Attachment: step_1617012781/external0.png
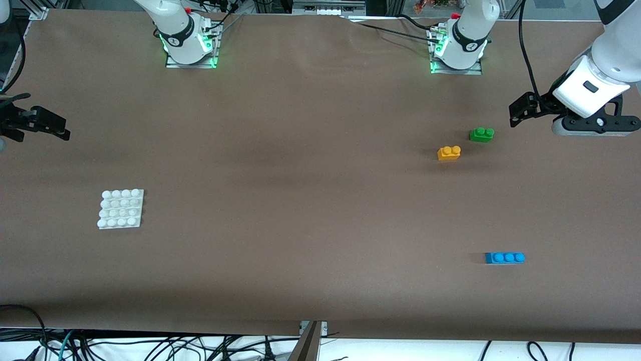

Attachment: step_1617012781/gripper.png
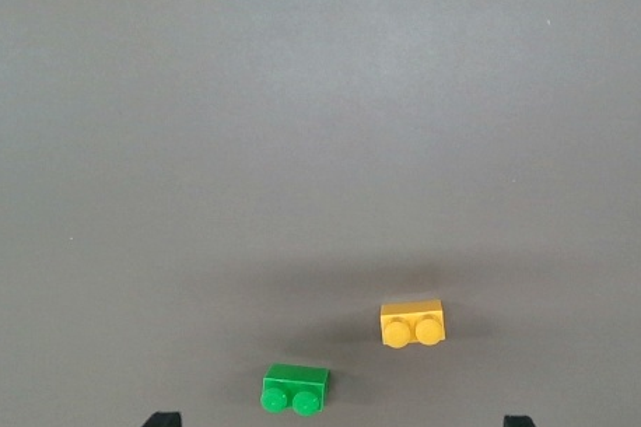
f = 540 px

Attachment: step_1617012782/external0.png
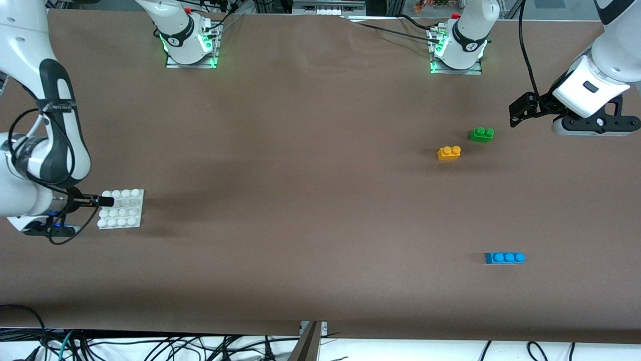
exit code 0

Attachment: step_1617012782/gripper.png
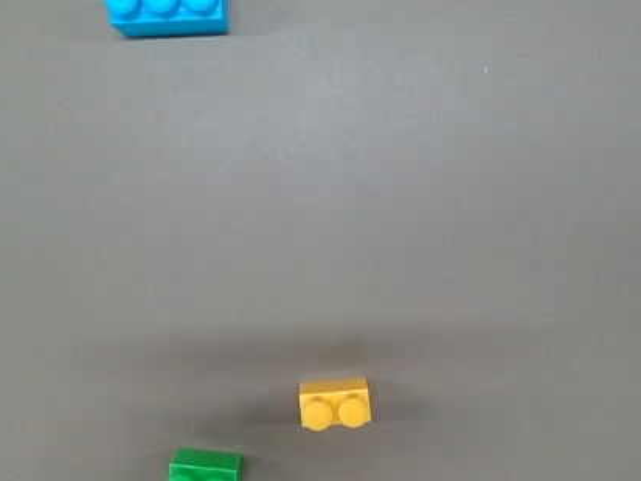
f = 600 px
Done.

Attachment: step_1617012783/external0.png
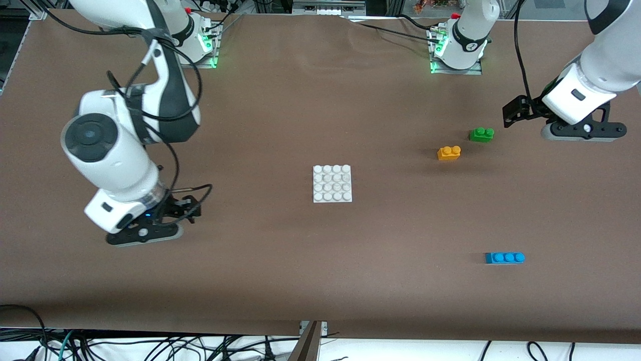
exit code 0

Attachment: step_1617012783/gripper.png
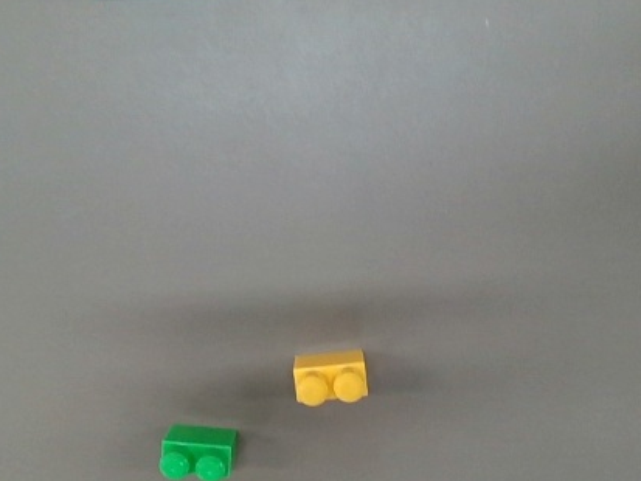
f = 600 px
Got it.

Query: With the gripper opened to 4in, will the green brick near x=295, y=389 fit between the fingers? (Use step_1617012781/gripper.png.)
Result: yes
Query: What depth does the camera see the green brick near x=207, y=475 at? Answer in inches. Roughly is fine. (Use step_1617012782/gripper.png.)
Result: approx. 21in
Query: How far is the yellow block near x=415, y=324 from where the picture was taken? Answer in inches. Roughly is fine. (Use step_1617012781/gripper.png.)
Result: approx. 21in
